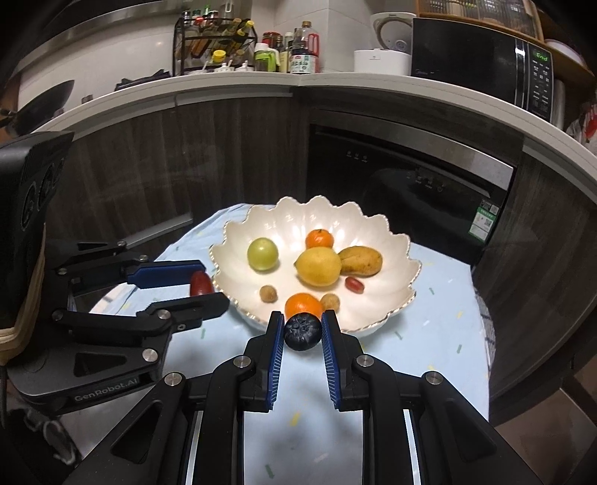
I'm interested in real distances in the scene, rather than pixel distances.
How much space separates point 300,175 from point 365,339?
64.1cm

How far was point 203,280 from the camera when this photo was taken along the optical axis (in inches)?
5.77

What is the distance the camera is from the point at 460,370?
21.5cm

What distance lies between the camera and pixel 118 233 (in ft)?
1.555

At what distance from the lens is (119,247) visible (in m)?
0.129

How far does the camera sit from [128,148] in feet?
1.277

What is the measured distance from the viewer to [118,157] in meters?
0.381

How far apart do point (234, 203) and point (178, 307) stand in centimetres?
62.5

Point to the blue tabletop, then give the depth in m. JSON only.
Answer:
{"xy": [440, 335], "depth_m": 0.263}

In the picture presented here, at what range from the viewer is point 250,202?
0.725 meters

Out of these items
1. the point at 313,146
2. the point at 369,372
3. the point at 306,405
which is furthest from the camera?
the point at 313,146

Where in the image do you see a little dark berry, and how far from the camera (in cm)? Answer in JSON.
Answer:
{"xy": [302, 332], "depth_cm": 11.3}

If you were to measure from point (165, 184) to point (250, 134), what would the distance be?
0.917ft

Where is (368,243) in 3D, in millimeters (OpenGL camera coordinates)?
(113, 23, -380)

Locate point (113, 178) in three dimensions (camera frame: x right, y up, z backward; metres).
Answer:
(-0.464, 0.192, -0.398)

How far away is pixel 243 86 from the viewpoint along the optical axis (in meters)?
0.482

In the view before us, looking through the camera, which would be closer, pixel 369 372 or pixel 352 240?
pixel 369 372

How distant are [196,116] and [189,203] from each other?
0.807 feet

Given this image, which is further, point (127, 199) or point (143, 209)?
point (143, 209)
